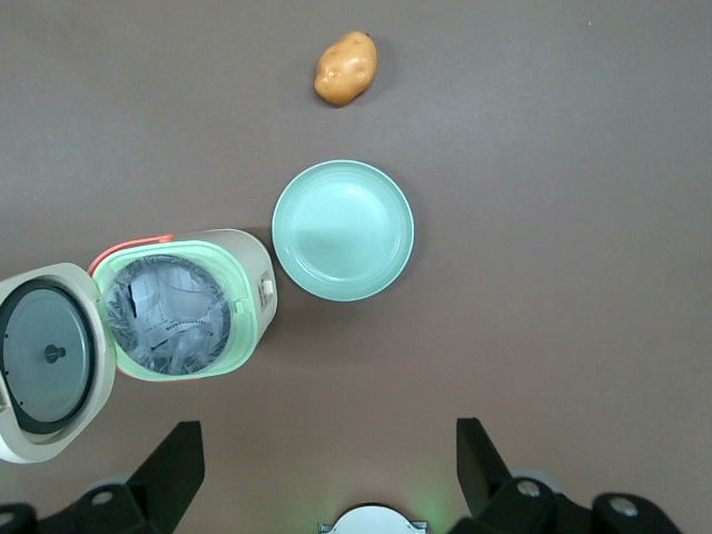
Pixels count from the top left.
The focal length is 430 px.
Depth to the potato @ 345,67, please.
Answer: 53.3 centimeters
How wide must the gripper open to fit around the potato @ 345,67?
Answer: 9.4 centimeters
